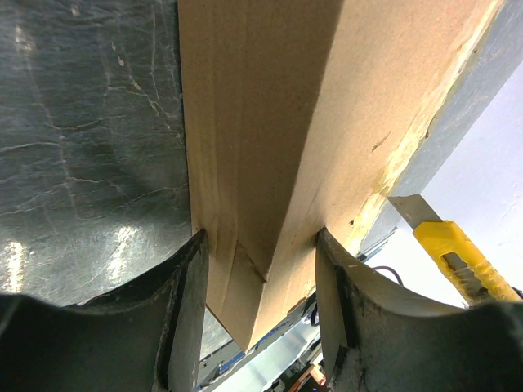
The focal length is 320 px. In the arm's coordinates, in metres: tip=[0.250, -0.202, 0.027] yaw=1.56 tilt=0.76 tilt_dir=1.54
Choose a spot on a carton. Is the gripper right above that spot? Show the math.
Carton: pixel (269, 123)
Going straight down, the gripper lands at: (261, 238)
Offset right in the image ≈ -0.011 m (measured parallel to the ground, though from here the point appears right of the landing spot)
Offset up in the image ≈ 0.081 m
Image right, in the arm's axes = (cos(yaw), sin(yaw)) = (cos(1.56), sin(1.56)) = (0.011, 1.000)
Image up, in the arm's axes = (-sin(yaw), cos(yaw)) = (-1.000, 0.011)
Move = offset right × image right + offset up × image up = -0.011 × (0.011, 1.000) + 0.081 × (-1.000, 0.011) = (-0.081, -0.010) m
Target = tip + move = (0.250, -0.202) + (-0.081, -0.010) = (0.169, -0.212) m
Distance to move = √((-0.081)² + (-0.010)²) = 0.082 m
Lined up (within 0.02 m)? 0.082 ≥ 0.02, so no
